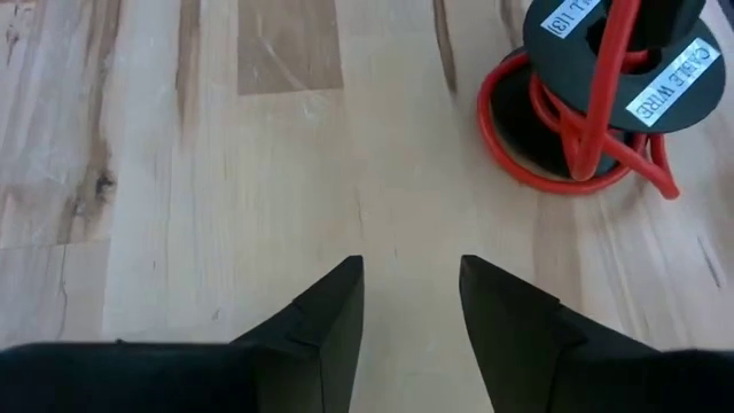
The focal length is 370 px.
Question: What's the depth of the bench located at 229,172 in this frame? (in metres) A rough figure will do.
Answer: It's about 0.14 metres away.

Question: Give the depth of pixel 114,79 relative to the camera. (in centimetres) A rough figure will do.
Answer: Looks like 15 centimetres.

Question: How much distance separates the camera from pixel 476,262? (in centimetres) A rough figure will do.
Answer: Estimated at 10 centimetres.

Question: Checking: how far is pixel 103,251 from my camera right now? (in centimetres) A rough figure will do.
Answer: Approximately 13 centimetres.

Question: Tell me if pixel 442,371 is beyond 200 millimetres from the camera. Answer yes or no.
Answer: No.

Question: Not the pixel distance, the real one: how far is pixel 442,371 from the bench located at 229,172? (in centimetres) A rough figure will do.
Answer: It comes to 10 centimetres.

